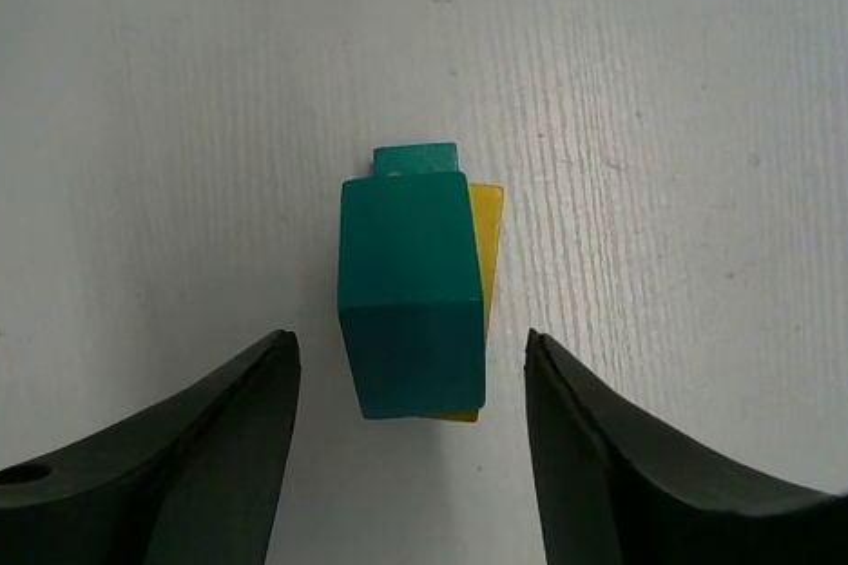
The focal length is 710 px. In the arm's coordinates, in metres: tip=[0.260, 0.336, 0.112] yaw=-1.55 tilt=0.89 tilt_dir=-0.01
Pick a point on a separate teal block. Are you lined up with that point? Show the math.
Separate teal block: pixel (410, 297)
Spot straight below the gripper: (410, 350)
Error right in the image ≈ 0.000 m
Error up in the image ≈ 0.012 m
Image right, in the arm's axes = (cos(yaw), sin(yaw)) = (cos(-1.55), sin(-1.55)) = (0.021, -1.000)
Image up, in the arm's axes = (-sin(yaw), cos(yaw)) = (1.000, 0.021)
Move = error right × image right + error up × image up = 0.000 × (0.021, -1.000) + 0.012 × (1.000, 0.021) = (0.012, 0.000) m
New position = tip + move = (0.260, 0.336) + (0.012, 0.000) = (0.272, 0.336) m
Length of the move = √(0.012² + 0.000²) = 0.012 m
Lined up (within 0.02 m)? 0.012 < 0.02, so yes
